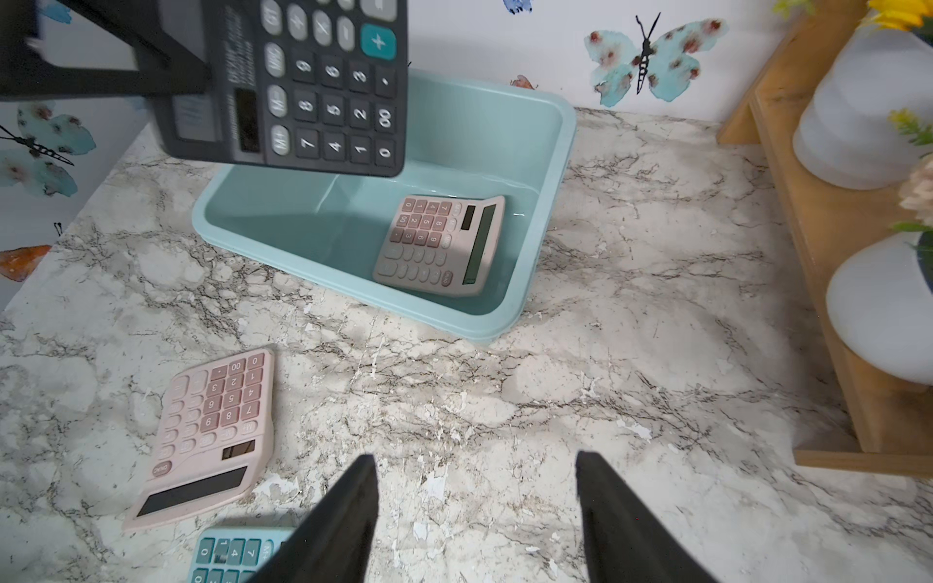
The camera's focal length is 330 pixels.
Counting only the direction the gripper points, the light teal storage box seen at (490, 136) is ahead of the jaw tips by 302 mm.
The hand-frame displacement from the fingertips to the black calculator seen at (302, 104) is 100 mm to the left, 93 mm up and 155 mm forward.
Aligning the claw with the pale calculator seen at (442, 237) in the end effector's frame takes 32 mm to the left and 31 mm down.
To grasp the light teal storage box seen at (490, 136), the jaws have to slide right.
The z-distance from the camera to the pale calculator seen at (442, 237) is 379 mm.
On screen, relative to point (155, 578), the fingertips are higher.
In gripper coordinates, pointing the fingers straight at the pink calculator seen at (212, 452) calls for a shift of 250 mm to the left and 185 mm down.
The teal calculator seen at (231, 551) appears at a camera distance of 287 mm.
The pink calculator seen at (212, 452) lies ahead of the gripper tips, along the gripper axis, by 153 mm.
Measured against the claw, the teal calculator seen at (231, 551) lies left.
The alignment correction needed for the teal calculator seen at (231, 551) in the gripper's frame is 210 mm to the left and 233 mm down.
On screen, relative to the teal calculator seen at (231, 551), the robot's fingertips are higher.
